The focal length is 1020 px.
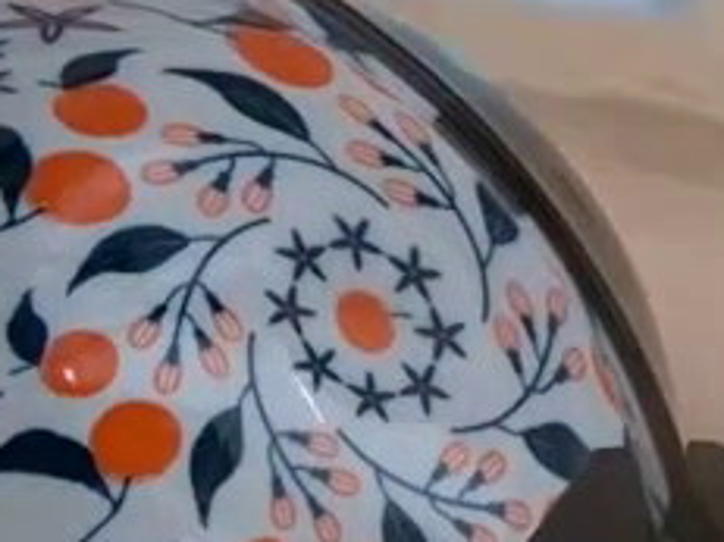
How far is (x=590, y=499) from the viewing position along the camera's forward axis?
8.7 centimetres

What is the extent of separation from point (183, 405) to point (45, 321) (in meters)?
0.023

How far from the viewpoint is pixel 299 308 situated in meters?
0.152

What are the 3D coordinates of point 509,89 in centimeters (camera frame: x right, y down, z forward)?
(5.5, -6.6, 37.3)

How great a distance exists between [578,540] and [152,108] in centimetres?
8.8

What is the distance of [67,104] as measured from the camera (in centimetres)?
14.5

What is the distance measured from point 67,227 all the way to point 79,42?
29mm

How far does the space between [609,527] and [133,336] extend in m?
0.094

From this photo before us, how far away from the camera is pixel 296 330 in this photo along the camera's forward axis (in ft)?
0.501

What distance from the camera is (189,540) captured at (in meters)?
0.154

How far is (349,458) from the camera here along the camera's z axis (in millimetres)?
153

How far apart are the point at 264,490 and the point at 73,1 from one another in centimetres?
7.2

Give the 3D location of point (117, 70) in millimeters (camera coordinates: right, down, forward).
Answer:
(-30, -25, 139)

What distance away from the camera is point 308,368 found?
6.05 inches

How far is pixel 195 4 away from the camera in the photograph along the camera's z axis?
0.411ft

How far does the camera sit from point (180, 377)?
0.514 ft

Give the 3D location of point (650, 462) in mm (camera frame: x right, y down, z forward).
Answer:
(27, 18, 90)
